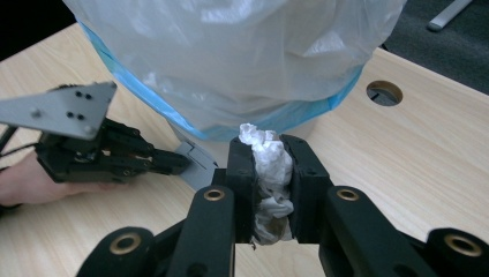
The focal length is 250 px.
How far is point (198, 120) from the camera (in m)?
0.165
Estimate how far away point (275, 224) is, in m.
0.088
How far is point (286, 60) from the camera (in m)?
0.136
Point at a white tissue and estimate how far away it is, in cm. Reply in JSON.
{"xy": [272, 157], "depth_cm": 9.0}
